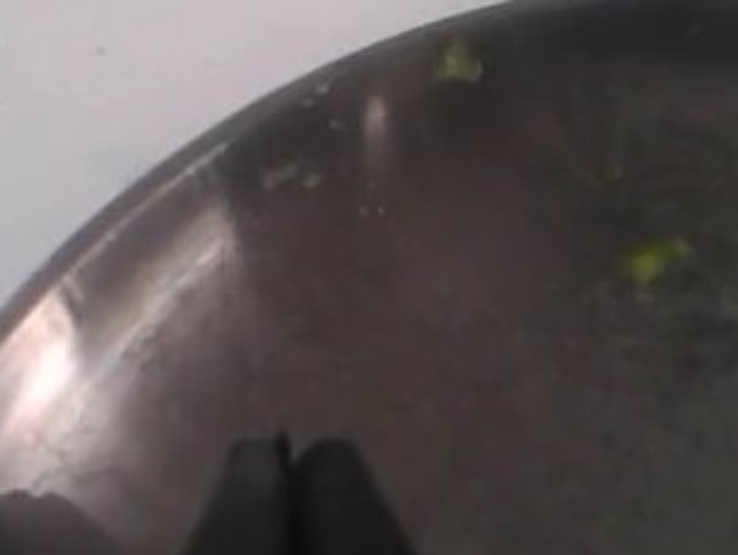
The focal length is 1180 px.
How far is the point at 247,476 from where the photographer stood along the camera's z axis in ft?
0.354

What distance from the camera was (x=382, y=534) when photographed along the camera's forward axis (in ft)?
0.320

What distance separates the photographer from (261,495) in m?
0.103

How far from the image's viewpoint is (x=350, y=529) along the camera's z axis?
9.7 centimetres

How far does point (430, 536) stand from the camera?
0.148 meters
